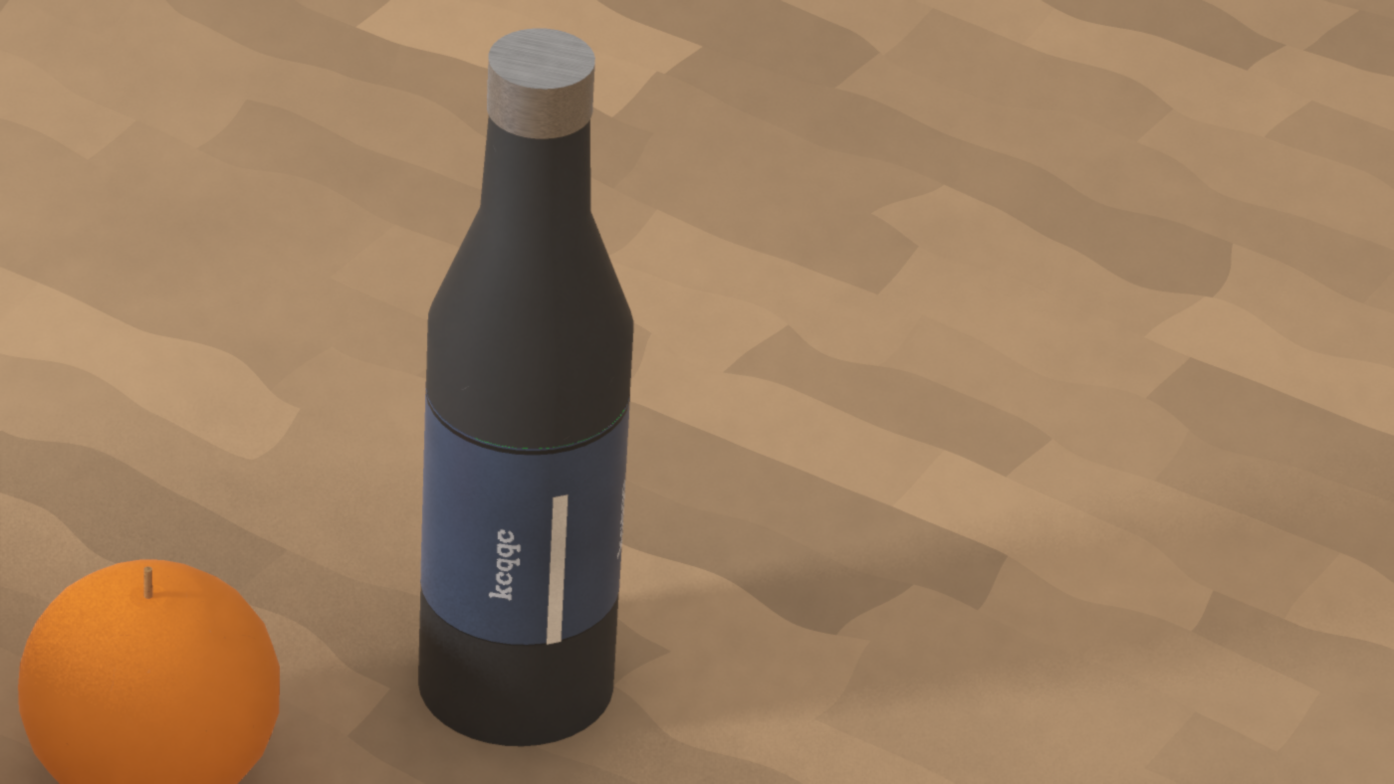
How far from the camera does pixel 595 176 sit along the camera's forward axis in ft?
6.167

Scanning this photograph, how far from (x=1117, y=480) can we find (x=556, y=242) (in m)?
0.286

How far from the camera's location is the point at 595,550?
161.0 cm

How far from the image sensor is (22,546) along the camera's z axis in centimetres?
170.7

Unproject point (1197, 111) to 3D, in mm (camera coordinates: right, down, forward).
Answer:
(177, -99, 1930)

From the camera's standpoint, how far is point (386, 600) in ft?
5.563

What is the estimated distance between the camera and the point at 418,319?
1810 millimetres

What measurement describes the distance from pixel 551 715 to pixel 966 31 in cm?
41.9

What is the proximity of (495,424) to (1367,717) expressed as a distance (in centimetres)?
29.8

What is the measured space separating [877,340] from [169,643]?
0.335 metres

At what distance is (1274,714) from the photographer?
1674 mm

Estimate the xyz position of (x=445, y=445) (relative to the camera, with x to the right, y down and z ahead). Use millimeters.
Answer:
(-73, 16, 1588)

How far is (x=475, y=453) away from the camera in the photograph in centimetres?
158.0

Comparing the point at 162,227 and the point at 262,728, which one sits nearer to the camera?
the point at 262,728

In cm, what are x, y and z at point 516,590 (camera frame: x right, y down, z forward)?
(-5.3, 5.9, 160.7)

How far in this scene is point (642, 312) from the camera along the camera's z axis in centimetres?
182.0

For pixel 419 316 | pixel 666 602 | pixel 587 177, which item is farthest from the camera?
pixel 419 316

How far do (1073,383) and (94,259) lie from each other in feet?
1.084

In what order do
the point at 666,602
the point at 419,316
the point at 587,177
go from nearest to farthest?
the point at 587,177 → the point at 666,602 → the point at 419,316

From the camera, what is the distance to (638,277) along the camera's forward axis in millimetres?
1835

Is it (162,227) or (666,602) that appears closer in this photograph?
(666,602)

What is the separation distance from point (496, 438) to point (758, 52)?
1.322ft

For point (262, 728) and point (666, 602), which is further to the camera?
point (666, 602)
